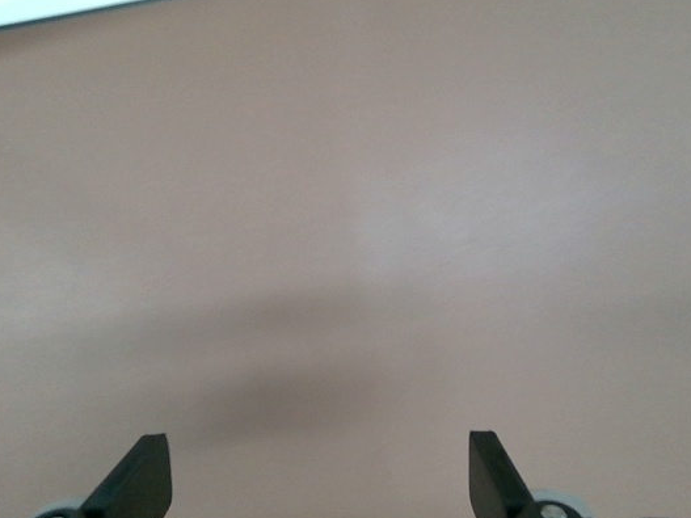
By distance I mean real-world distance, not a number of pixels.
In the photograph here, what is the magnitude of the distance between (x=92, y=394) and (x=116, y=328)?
6.2 cm

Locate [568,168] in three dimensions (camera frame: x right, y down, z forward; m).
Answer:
(0.191, -0.078, 0.430)

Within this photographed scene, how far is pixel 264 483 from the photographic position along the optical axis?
44.3 centimetres

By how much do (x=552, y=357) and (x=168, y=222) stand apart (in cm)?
35.6

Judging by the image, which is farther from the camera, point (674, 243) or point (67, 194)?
point (67, 194)

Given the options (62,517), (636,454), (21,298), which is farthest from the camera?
(21,298)

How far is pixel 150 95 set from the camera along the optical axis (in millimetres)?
463

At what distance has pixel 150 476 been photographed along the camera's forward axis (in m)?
0.137

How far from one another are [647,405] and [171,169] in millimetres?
460

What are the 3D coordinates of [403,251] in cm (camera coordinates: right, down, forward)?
(5.0, -0.7, 44.2)

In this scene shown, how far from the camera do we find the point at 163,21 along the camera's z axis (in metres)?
0.466

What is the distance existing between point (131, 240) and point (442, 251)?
0.909 ft

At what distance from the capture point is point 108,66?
468 millimetres

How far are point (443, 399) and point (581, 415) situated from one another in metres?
0.116

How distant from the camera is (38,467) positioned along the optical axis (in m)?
0.456

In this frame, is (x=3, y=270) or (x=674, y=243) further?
(x=3, y=270)

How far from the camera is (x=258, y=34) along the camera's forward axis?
0.456 meters

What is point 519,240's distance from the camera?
43.3cm

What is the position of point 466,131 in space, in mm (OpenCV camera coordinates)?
(105, -110, 438)

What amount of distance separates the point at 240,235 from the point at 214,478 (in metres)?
0.214

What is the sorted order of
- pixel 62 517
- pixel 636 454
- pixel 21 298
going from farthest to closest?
pixel 21 298
pixel 636 454
pixel 62 517

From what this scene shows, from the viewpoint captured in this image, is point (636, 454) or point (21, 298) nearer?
point (636, 454)

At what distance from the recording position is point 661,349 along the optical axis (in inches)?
16.65
